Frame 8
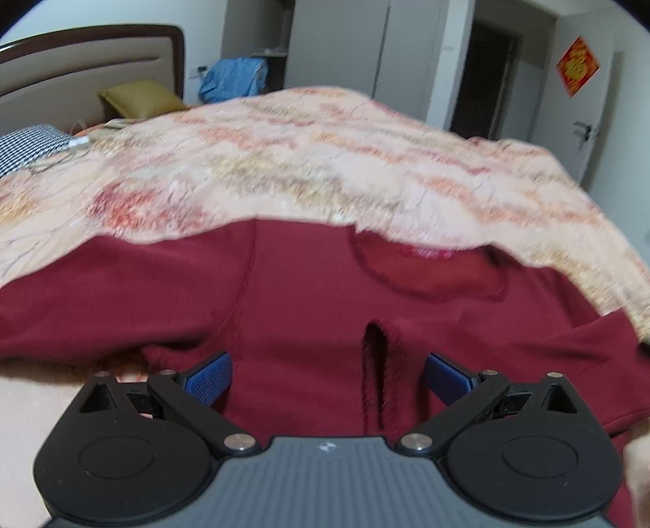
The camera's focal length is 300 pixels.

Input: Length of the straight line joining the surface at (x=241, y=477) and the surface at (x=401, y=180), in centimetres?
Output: 50.6
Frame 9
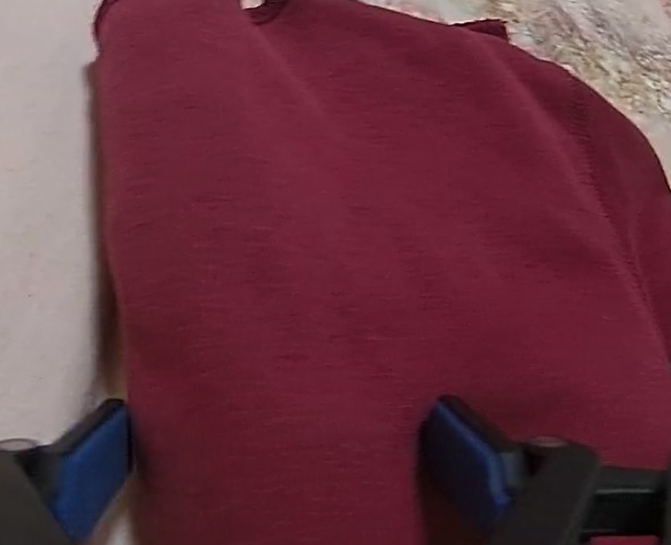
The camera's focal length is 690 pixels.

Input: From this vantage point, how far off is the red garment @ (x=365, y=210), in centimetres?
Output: 17.7
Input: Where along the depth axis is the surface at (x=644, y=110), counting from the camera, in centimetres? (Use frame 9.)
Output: 43.5
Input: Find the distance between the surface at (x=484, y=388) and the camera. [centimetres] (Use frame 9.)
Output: 15.5
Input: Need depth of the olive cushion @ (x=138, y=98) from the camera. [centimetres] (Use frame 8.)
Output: 104.5
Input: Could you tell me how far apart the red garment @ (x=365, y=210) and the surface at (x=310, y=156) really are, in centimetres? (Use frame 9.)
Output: 2.2
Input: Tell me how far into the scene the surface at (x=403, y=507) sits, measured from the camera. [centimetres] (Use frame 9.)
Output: 13.0
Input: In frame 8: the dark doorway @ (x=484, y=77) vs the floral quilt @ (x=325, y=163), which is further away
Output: dark doorway
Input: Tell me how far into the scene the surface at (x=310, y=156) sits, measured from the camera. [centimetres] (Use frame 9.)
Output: 18.2
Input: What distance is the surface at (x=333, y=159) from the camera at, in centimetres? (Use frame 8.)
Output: 52.8
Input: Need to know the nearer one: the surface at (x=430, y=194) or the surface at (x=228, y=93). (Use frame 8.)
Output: surface at (x=430, y=194)
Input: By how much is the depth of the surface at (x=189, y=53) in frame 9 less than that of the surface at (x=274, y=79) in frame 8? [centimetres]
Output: 218.1
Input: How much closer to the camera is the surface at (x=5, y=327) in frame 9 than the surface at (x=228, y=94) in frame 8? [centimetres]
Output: 178.7
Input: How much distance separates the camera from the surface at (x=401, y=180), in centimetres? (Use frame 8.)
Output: 48.6
